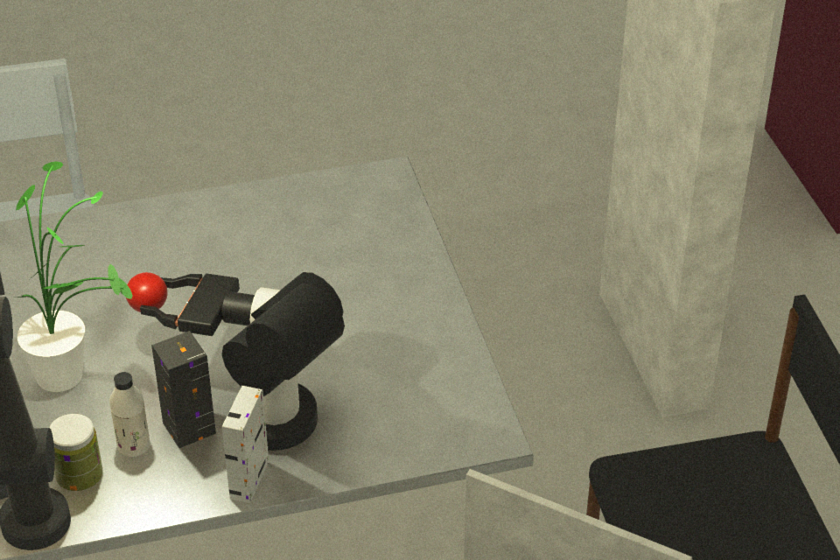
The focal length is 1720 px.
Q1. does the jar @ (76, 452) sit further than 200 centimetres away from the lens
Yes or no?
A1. yes

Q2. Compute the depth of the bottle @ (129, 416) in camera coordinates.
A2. 284 centimetres

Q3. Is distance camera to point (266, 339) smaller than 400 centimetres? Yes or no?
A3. yes

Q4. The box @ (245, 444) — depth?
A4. 274 centimetres

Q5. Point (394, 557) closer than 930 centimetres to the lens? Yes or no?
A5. yes

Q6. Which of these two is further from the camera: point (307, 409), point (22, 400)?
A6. point (307, 409)

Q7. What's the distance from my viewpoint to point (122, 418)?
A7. 284 centimetres

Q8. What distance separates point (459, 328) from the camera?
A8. 314 centimetres

